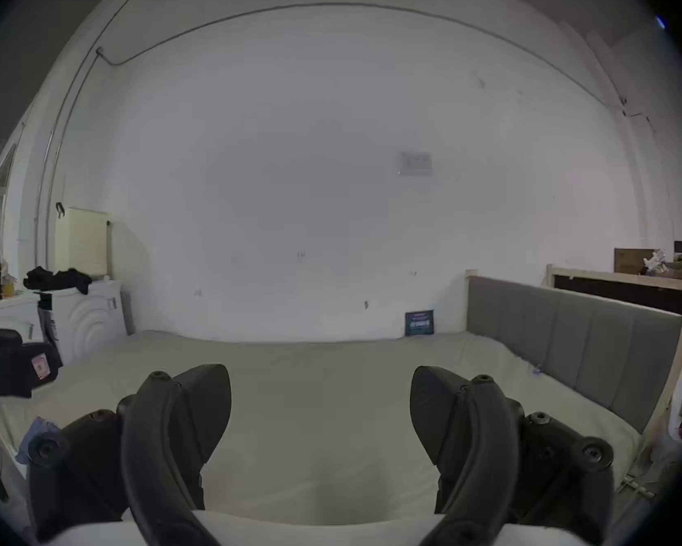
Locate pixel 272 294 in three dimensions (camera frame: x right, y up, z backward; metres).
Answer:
(-0.368, -0.119, -1.214)

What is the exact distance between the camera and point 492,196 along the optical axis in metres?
1.243

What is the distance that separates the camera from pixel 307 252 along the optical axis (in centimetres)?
121.1

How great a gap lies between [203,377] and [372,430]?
0.578 metres

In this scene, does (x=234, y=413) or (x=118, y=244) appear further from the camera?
(x=118, y=244)

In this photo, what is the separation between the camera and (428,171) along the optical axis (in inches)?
47.85

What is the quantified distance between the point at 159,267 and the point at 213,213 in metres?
0.517

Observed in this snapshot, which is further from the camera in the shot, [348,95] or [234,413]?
[348,95]

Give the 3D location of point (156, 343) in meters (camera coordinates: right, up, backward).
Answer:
(-0.993, -0.399, -0.965)

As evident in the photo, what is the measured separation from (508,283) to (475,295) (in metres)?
0.266

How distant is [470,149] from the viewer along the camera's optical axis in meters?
1.216

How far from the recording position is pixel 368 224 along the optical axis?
121.9 centimetres

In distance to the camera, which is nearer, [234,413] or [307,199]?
[234,413]

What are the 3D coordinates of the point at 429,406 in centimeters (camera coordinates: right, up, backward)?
(4.0, -5.9, -8.9)

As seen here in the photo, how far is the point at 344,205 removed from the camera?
1205 millimetres

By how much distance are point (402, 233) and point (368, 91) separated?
36.38 inches

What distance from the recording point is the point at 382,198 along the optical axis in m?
1.214

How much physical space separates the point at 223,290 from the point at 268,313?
0.965ft

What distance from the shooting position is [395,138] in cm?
119.3

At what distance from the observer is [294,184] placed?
1.183 metres

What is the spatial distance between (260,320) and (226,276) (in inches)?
12.23
